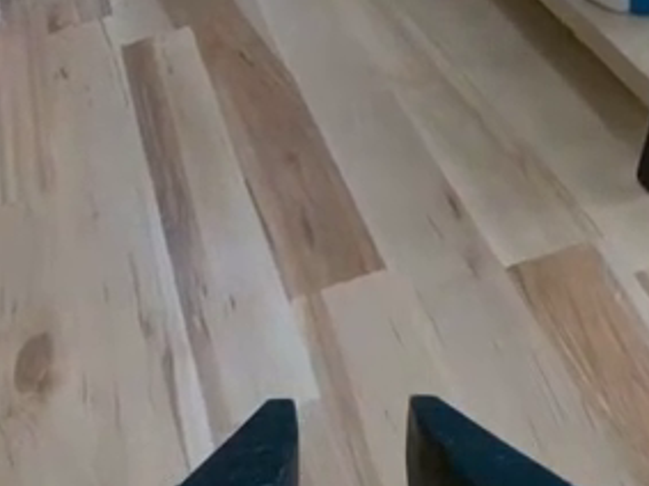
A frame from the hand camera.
### How far away does point (512,328) sit from the point where this was shot? Use a full sentence.
The picture puts point (512,328) at a depth of 11.4 inches.

### distance from camera to point (331,35)? Use a full sentence.
From the viewpoint of this photo, point (331,35) is 17.2 inches away.

### Distance from point (241,24) to point (567,452)? Use a full sentence.
Going straight from point (567,452) to point (241,24) covers 12.5 inches.

